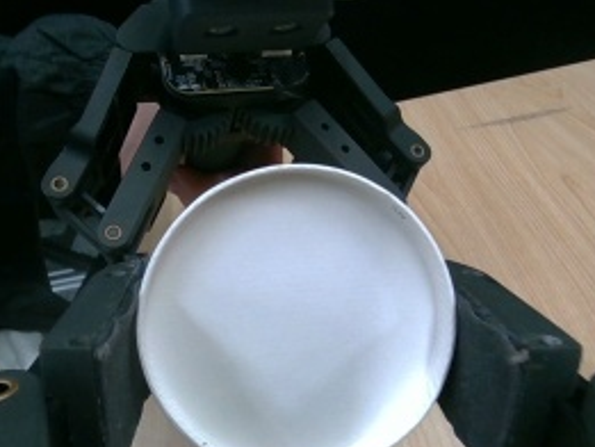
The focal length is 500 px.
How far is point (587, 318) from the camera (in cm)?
27.3
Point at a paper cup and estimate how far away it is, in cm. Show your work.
Pixel: (297, 290)
Opposite edges: (137, 321), (452, 321)
Span in the image = 452 - 137 = 315 px
True span ≈ 5.1 cm
Depth = focal length × true span / span in the image = 500 × 5.1 / 315 = 8.1 cm
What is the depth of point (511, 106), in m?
0.437
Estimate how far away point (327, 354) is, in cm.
8.3
